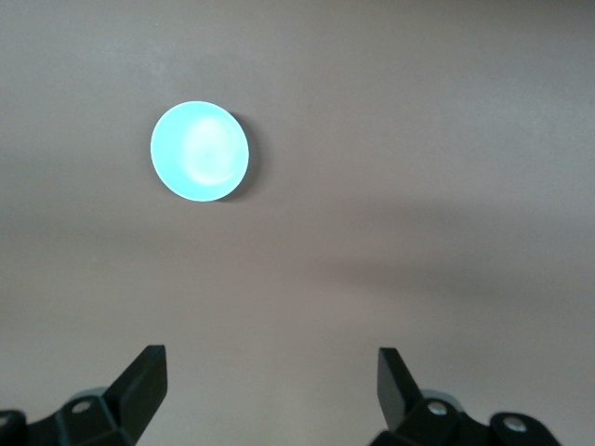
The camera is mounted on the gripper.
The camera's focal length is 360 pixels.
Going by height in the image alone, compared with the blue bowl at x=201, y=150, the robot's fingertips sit lower.
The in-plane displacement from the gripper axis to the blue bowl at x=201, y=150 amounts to 11.5 centimetres left and 11.9 centimetres up.
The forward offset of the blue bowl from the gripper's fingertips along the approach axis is 32.3 centimetres.
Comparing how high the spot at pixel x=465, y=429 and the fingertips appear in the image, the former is lower.
